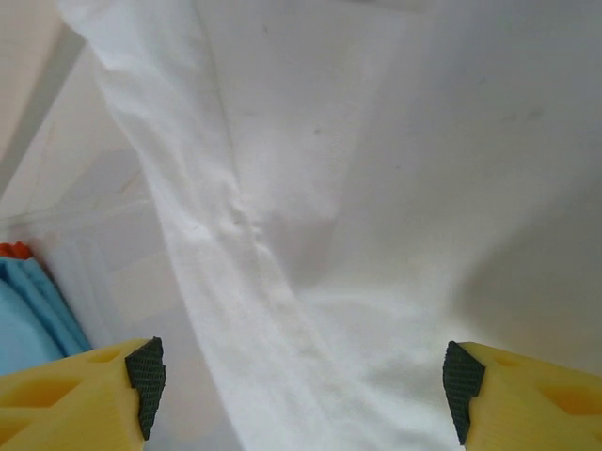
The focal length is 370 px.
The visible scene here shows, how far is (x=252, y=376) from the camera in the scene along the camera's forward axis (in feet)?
0.574

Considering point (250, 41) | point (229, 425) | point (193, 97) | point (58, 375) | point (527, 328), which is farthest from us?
point (229, 425)

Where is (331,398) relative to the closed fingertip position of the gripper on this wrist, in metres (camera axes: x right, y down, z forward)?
(0.011, 0.035, 0.052)

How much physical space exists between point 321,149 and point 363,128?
1.6 cm

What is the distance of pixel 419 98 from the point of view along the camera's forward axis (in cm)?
9.3

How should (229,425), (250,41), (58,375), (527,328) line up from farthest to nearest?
(229,425) > (250,41) > (527,328) > (58,375)

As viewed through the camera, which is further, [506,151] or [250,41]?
[250,41]

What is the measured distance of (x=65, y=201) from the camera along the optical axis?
256 mm

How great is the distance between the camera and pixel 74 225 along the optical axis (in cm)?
25.7

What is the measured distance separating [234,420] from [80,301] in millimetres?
179

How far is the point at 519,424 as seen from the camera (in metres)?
0.063

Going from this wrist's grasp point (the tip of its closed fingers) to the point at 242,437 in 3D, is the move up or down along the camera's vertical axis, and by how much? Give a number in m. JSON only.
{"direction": "down", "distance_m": 0.081}

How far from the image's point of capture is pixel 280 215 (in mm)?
134

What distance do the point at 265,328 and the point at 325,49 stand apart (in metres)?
0.111

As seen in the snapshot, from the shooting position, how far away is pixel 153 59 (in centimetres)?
15.4

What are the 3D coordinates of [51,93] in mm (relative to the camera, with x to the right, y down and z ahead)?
(-151, -81, 223)

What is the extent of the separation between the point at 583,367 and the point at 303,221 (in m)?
0.086

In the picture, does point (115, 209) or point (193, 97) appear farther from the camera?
point (115, 209)

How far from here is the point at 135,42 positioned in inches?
6.22

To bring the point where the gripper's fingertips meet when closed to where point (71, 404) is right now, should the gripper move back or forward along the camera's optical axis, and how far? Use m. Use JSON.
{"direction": "back", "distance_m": 0.033}

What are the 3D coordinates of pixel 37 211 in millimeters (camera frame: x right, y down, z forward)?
(-214, -11, 299)

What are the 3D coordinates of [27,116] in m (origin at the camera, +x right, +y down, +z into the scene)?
(-0.190, -0.076, 0.257)

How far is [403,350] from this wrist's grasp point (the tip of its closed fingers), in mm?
41

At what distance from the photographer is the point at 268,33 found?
0.379 feet

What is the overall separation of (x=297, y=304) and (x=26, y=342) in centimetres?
28.9

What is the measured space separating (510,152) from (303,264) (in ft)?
0.247

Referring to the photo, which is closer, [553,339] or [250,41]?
[553,339]
